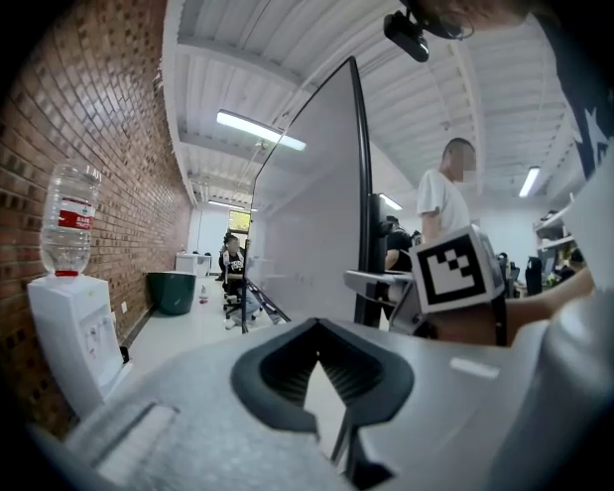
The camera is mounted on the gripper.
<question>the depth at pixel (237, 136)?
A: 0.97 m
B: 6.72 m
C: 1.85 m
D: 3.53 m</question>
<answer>C: 1.85 m</answer>
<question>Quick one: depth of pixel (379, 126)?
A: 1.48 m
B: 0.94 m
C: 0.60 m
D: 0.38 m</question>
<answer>A: 1.48 m</answer>
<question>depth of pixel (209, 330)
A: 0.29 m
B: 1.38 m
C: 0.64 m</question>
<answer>B: 1.38 m</answer>
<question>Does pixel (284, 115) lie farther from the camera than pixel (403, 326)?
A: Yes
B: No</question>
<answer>A: Yes</answer>
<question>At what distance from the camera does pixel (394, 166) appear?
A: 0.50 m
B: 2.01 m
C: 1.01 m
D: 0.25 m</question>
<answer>B: 2.01 m</answer>
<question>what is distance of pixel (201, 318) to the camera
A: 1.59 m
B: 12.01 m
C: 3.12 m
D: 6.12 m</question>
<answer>A: 1.59 m</answer>
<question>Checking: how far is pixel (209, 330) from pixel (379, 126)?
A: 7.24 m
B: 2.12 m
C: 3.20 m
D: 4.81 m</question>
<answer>C: 3.20 m</answer>
